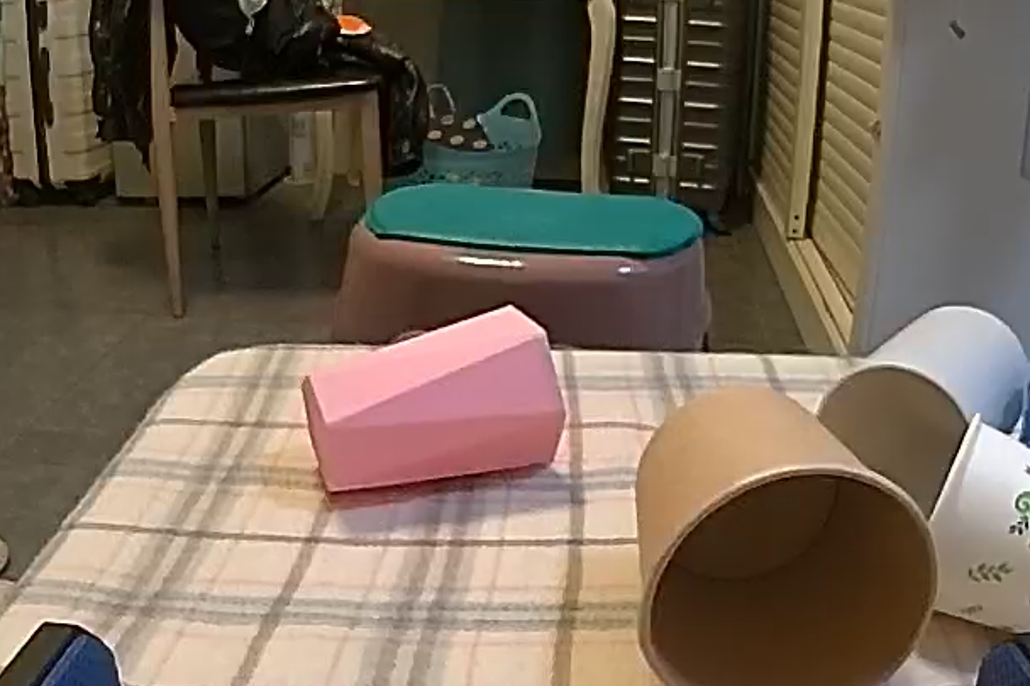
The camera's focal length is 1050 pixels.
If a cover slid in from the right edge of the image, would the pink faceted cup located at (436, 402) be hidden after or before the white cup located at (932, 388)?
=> after
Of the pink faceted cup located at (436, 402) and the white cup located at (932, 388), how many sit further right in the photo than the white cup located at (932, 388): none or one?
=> none
